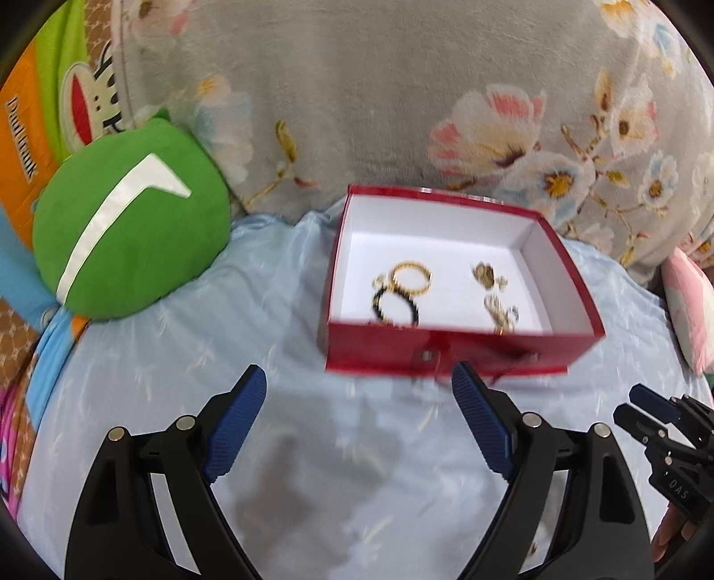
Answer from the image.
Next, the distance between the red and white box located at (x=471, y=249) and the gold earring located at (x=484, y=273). 6.9 cm.
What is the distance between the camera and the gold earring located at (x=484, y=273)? 38.7 cm.
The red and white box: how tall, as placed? 9.6 cm.
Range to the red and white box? 43.9 cm.
